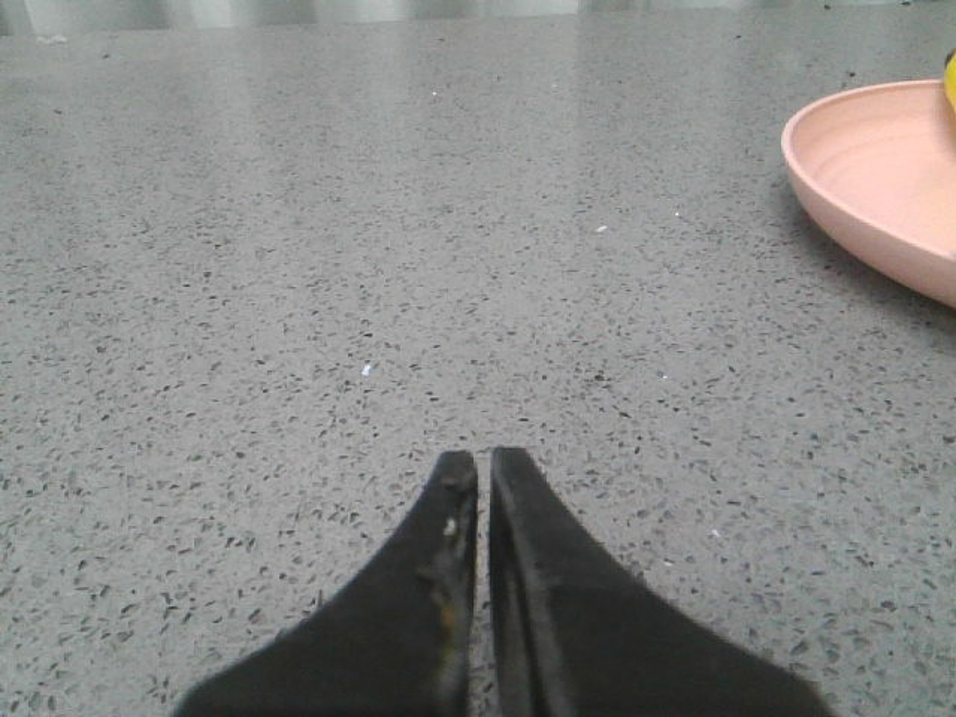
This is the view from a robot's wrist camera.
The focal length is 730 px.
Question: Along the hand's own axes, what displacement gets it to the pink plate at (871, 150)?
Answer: right 174 mm, up 31 mm, forward 230 mm

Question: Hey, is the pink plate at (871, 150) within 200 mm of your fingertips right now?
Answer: no

